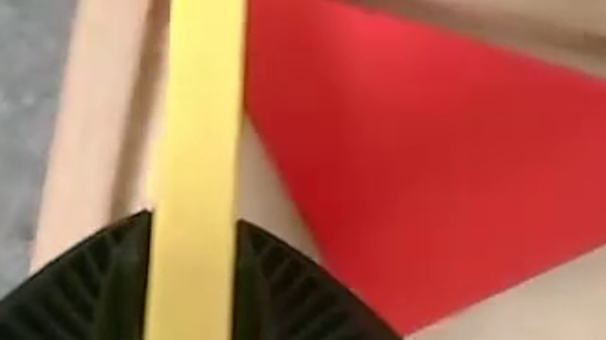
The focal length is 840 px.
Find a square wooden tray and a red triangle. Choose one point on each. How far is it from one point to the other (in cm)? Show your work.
Square wooden tray: pixel (104, 76), depth ≈ 12.7 cm
Red triangle: pixel (470, 148), depth ≈ 12.5 cm
Offset in the image plane ≈ 5.6 cm
Depth offset = 12.7 - 12.5 = 0.2 cm
Distance = √(offset in the image plane² + depth offset²) = √(5.6² + 0.2²) = 5.6 cm
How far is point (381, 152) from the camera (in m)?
0.13
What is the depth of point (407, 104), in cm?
12.5
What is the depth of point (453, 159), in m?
0.12
